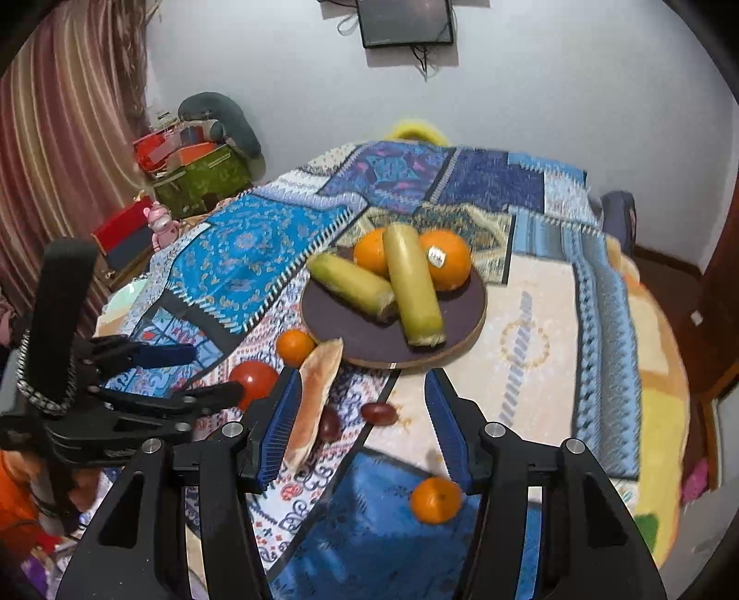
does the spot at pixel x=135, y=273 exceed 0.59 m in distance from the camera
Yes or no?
yes
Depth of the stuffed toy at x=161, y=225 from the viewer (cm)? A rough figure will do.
Looking through the camera, the stuffed toy at x=161, y=225 is about 78 cm away.
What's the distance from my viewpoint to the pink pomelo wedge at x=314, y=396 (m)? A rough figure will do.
The pink pomelo wedge at x=314, y=396 is at a depth of 0.20 m.
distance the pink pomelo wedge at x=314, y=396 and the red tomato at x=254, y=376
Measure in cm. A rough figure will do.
In the real scene, the pink pomelo wedge at x=314, y=396 and the red tomato at x=254, y=376 are separated by 5 cm, point to point.
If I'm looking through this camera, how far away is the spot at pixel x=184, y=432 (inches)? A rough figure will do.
The spot at pixel x=184, y=432 is at a depth of 4 in.
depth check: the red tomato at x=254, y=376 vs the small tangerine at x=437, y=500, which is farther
Of the red tomato at x=254, y=376 and the small tangerine at x=437, y=500, the more remote from the camera is the red tomato.
